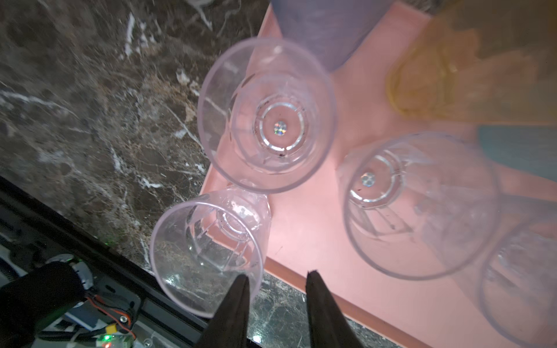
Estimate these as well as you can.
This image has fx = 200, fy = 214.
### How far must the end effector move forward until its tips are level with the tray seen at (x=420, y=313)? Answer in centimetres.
6.3 centimetres

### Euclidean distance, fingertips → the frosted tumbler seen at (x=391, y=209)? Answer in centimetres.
15.8 centimetres

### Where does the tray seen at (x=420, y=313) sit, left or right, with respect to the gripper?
Right

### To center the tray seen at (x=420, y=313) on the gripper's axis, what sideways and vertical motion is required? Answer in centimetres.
15.9 centimetres right; 13.9 centimetres down

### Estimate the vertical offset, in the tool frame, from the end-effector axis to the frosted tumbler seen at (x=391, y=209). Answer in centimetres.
3.4 centimetres down

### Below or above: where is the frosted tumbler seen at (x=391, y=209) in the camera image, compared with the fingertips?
Above

